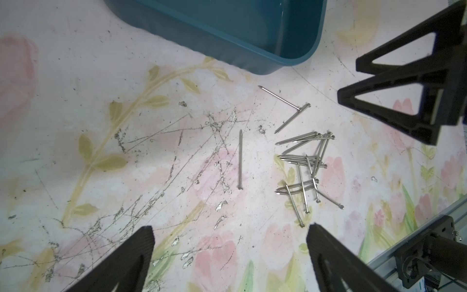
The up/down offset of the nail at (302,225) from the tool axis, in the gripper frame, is 13 cm down.
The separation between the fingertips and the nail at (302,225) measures 20 cm.
